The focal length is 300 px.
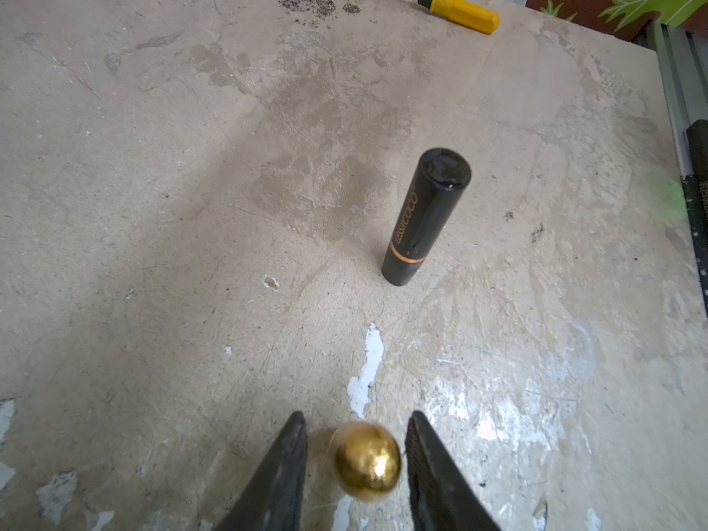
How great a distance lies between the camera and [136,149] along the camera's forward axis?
200 millimetres

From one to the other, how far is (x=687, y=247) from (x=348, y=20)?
1.121ft

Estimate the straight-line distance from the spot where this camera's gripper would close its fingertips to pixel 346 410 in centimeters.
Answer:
4.8

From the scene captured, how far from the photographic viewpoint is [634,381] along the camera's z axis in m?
0.159

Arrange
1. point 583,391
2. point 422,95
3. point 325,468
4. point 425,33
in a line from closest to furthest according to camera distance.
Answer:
point 325,468 < point 583,391 < point 422,95 < point 425,33

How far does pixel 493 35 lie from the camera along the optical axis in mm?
315

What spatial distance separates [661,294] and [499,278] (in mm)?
109

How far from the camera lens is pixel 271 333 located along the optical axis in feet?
0.505

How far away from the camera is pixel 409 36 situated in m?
0.298

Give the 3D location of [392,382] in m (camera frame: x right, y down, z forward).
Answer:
(0.019, 0.054, 0.149)

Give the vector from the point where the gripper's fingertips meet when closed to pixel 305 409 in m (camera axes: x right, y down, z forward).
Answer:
(-0.024, 0.013, 0.044)

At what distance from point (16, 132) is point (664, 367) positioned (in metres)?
0.419

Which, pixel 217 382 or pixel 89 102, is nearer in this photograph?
pixel 217 382

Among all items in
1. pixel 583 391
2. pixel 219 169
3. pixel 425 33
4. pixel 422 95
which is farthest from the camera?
pixel 425 33

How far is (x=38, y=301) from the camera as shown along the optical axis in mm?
151

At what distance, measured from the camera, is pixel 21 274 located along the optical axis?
156 mm

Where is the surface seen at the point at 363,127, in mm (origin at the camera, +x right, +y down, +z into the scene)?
(7, -100, 230)

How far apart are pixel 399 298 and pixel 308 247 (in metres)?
0.060

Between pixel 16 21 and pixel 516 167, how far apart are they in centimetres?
42.2

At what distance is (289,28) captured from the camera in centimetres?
28.2

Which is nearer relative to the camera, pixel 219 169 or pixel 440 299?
pixel 440 299

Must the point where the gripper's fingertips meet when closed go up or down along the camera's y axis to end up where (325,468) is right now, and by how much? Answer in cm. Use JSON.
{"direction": "down", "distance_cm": 3.3}

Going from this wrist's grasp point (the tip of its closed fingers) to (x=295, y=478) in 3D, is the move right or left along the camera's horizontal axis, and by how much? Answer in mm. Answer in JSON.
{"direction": "left", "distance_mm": 17}

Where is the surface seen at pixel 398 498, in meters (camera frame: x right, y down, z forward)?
(0.019, 0.093, 0.128)

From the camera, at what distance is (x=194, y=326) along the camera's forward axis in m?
0.152

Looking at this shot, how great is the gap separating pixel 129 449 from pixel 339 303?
4.20 inches
